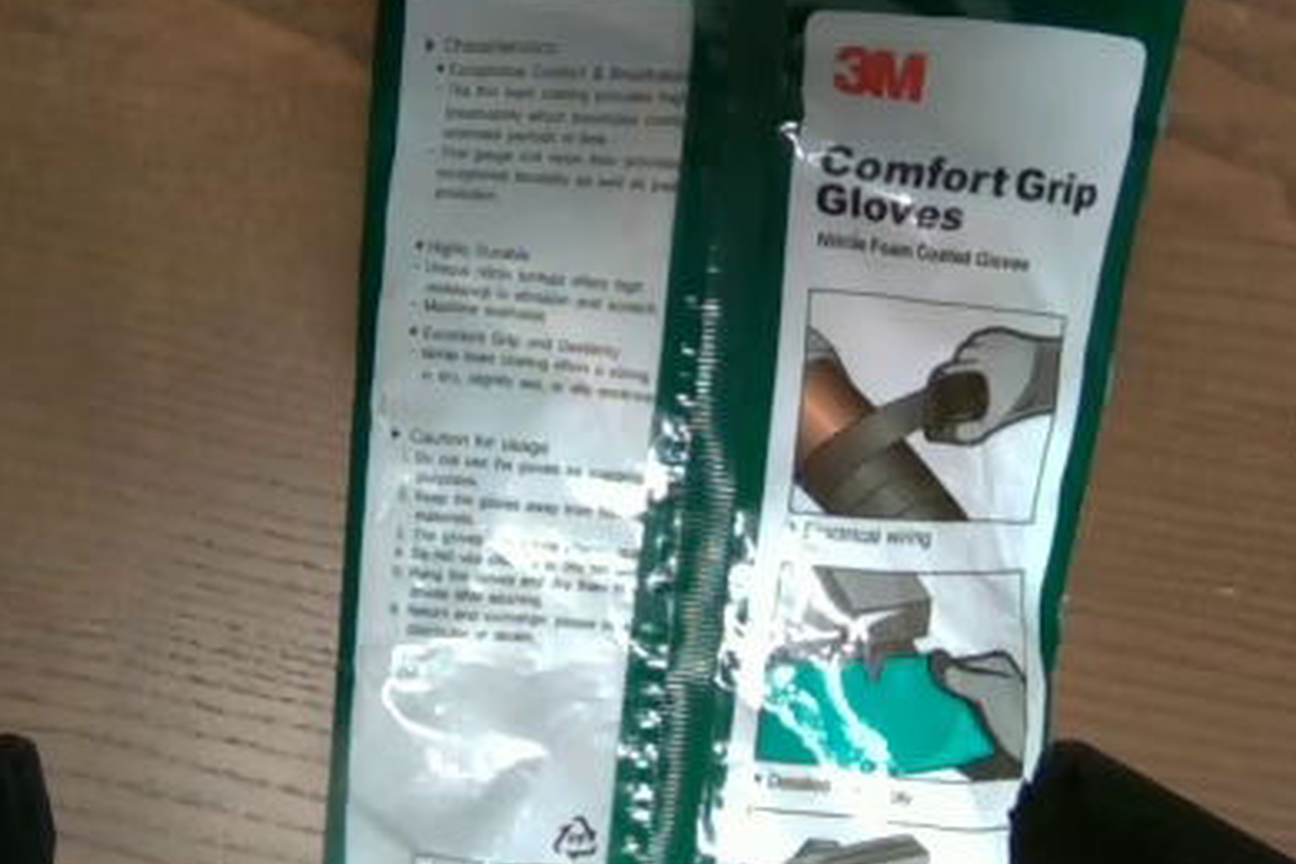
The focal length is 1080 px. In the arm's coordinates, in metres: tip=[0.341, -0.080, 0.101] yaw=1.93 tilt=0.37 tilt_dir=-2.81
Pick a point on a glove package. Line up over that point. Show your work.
Glove package: pixel (775, 48)
Going straight down, the gripper lands at: (510, 563)
Offset right in the picture ≈ 0.043 m
Offset up in the picture ≈ 0.090 m
Picture right, in the arm's axes = (cos(yaw), sin(yaw)) = (cos(1.93), sin(1.93)) = (-0.352, 0.936)
Picture up, in the arm's axes = (-sin(yaw), cos(yaw)) = (-0.936, -0.352)
Move = offset right × picture right + offset up × picture up = 0.043 × (-0.352, 0.936) + 0.090 × (-0.936, -0.352) = (-0.099, 0.009) m
Target = tip + move = (0.341, -0.080) + (-0.099, 0.009) = (0.242, -0.071) m
Distance to move = √((-0.099)² + 0.009²) = 0.099 m
Already lined up (within 0.02 m)? 0.099 ≥ 0.02, so no
